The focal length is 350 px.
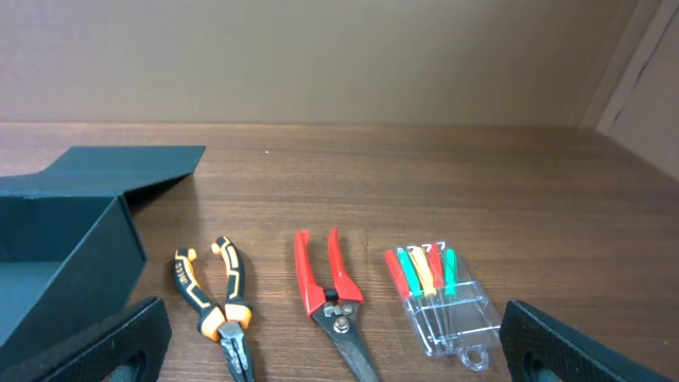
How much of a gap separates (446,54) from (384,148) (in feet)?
0.61

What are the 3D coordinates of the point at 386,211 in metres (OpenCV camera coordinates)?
(0.061, 0.026, 0.417)

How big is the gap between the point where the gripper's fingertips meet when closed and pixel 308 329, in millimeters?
205

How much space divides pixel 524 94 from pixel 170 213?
1.980ft

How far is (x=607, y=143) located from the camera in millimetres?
599

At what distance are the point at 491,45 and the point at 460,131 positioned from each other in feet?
0.48

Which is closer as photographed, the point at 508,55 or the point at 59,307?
the point at 59,307

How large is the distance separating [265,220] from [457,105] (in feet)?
1.36

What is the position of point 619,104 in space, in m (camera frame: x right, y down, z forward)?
(0.503, -0.152, 0.606)

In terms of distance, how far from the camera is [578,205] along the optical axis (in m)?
0.44

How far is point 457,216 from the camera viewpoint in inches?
16.22

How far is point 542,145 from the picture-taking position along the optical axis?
0.58m

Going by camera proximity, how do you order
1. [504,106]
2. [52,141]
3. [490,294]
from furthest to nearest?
[504,106] > [52,141] > [490,294]

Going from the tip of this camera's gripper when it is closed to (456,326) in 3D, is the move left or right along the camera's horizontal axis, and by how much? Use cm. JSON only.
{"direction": "right", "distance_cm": 10.1}

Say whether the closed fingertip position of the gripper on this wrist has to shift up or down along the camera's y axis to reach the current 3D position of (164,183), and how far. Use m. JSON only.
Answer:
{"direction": "up", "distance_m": 0.044}

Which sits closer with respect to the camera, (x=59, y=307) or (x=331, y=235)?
(x=59, y=307)

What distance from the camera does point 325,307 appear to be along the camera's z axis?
285 millimetres

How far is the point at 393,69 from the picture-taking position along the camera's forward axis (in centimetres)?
57.5

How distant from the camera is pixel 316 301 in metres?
0.29

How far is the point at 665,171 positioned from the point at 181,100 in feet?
2.57

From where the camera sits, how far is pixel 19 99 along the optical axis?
0.57 metres

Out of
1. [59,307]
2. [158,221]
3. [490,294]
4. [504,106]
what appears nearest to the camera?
[59,307]

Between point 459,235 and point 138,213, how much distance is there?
368 mm

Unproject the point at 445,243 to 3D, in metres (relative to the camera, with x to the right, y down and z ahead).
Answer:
(0.118, 0.058, 0.374)

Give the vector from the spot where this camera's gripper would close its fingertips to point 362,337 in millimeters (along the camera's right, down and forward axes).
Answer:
(21, 85, 183)

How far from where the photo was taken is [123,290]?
295mm
